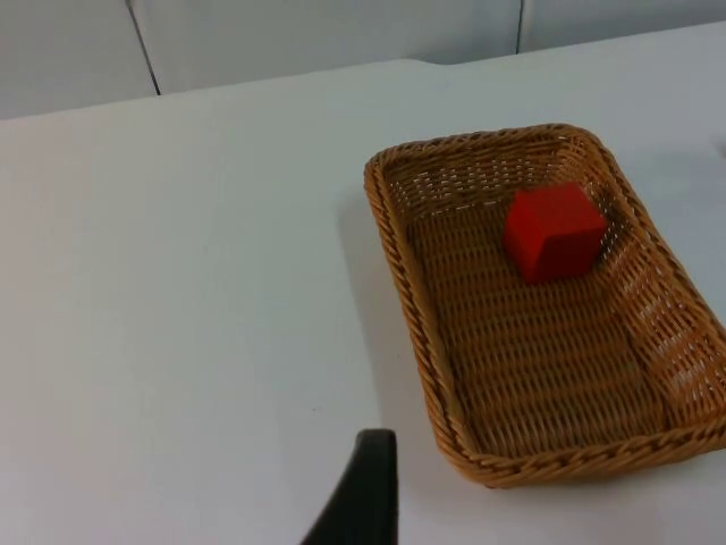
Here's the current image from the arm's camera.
Operator: The surface at x=546, y=437 from the surface at x=397, y=139, distance?
Robot: 34.3 centimeters
Operator: distance the surface at x=362, y=454 and the surface at x=539, y=22
Robot: 74.3 centimeters
Operator: What's the depth to the surface at x=546, y=437?
Robot: 43.3 centimeters
Operator: Is the surface at x=362, y=454 nearer than 20 centimeters to the camera or not?
Robot: yes
Operator: I want to know how far the surface at x=192, y=327 is from the camera.
Robot: 52.3 centimeters
